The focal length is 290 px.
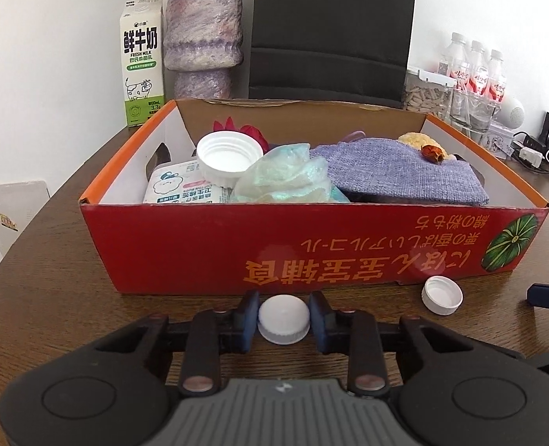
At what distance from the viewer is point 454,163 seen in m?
0.201

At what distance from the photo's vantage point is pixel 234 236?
142 millimetres

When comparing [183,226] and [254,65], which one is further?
[254,65]

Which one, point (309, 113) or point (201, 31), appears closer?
point (309, 113)

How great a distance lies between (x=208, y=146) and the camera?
172mm

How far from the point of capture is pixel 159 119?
0.251m

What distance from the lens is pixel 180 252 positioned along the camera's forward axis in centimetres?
14.7

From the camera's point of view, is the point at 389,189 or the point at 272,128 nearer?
the point at 389,189

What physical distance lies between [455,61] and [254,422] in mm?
642

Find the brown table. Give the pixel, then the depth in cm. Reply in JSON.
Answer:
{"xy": [51, 297], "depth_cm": 16.1}

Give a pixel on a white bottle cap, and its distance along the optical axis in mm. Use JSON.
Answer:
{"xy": [283, 318], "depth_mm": 138}

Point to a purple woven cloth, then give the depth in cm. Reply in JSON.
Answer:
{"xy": [397, 171], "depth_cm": 18.9}

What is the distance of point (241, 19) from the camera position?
0.396 m

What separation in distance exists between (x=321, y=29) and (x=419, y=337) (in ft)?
1.458

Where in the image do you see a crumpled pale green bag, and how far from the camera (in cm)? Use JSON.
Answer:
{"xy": [287, 179], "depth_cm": 14.5}

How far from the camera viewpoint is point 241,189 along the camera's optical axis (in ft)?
0.493

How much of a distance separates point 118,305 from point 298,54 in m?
0.409

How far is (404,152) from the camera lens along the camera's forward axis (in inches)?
8.35

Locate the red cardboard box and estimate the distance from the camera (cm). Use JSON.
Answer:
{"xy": [208, 253], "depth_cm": 14.9}

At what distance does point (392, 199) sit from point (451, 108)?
1.343 feet

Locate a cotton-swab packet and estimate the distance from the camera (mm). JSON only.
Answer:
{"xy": [181, 189], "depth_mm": 176}

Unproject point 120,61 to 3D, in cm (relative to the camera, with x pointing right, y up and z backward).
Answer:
(-31.6, 32.6, -47.0)

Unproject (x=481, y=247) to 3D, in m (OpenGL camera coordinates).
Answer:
(0.145, -0.017, -0.168)
